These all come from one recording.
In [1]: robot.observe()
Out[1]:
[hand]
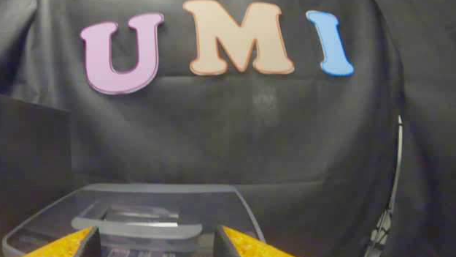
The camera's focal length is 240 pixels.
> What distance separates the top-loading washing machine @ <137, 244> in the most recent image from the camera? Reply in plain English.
I'd estimate 262mm.
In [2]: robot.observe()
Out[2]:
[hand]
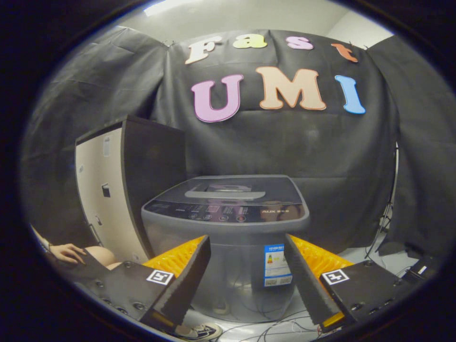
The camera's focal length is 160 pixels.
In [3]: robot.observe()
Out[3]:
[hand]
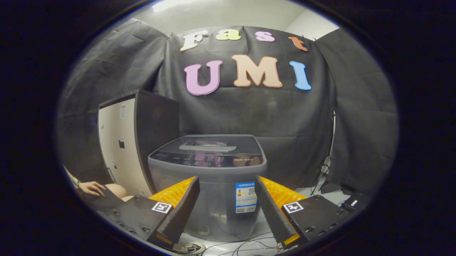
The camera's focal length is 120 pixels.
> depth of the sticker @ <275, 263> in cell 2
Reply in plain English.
Depth: 226mm.
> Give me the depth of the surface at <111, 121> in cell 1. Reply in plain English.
About 661mm from the camera.
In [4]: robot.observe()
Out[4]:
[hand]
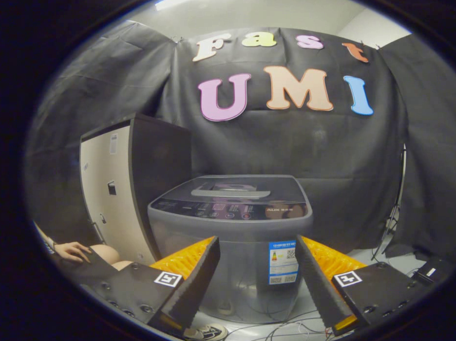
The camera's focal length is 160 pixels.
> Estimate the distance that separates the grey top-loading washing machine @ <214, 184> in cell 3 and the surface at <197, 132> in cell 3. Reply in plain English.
They're about 561mm apart.
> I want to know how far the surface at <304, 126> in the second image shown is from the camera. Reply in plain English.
It's 622mm away.
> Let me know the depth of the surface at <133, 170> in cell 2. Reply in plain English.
About 321mm.
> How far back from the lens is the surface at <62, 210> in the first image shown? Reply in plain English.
Depth: 312mm.
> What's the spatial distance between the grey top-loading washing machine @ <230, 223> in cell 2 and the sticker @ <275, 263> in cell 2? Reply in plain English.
The distance is about 125mm.
